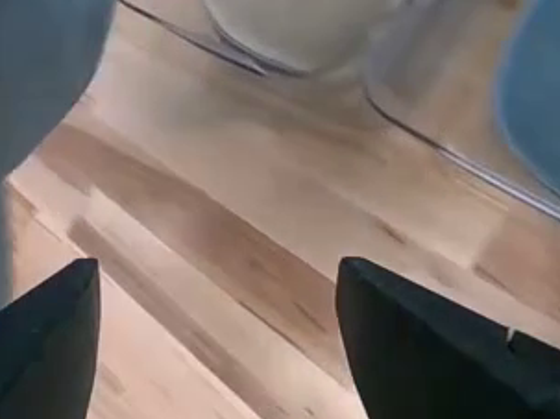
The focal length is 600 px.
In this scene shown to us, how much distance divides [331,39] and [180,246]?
0.537 feet

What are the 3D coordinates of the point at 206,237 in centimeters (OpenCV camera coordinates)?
(-5.0, 1.8, 39.4)

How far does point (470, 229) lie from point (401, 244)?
0.114ft

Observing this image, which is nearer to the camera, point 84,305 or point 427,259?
point 84,305

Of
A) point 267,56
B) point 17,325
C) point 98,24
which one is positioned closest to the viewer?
point 17,325

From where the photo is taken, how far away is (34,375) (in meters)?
0.065

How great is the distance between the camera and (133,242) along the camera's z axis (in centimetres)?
41.6

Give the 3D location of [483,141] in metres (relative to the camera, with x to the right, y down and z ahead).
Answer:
(0.104, -0.037, 0.340)

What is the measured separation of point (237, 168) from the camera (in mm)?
395

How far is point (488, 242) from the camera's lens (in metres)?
0.328

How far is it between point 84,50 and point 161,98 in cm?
25.0

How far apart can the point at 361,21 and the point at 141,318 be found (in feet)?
0.761

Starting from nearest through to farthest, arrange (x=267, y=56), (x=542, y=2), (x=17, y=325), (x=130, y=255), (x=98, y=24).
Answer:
(x=17, y=325) → (x=98, y=24) → (x=542, y=2) → (x=267, y=56) → (x=130, y=255)

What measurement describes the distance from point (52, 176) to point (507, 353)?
0.442 meters

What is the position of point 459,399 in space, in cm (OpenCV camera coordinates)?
(2.0, 2.2, 7.6)

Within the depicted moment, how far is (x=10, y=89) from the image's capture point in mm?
175

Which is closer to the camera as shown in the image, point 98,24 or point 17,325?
point 17,325

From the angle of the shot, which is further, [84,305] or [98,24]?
[98,24]

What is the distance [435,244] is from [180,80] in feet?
0.694

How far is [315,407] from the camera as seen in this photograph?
1.125 feet

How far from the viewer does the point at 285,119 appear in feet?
1.278

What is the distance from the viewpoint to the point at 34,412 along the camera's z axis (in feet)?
0.217

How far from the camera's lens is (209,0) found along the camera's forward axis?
0.364 m
